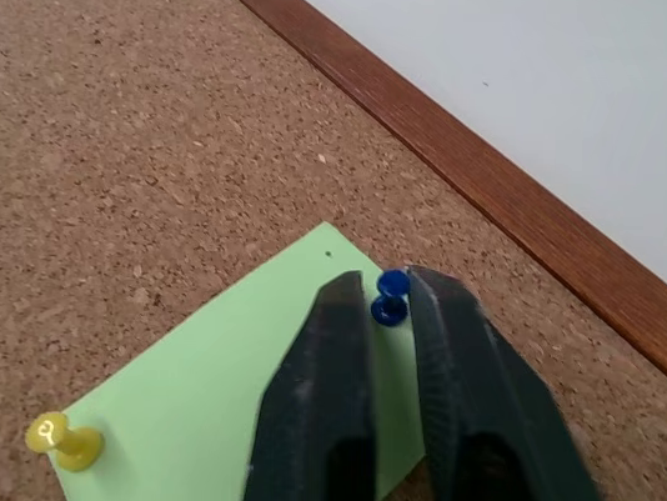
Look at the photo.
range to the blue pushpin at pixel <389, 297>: 9.6 centimetres
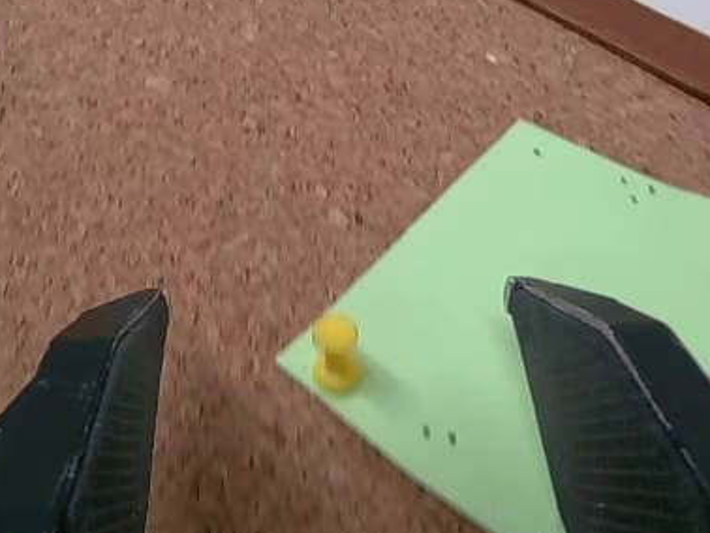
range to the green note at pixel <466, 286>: 13.0 centimetres
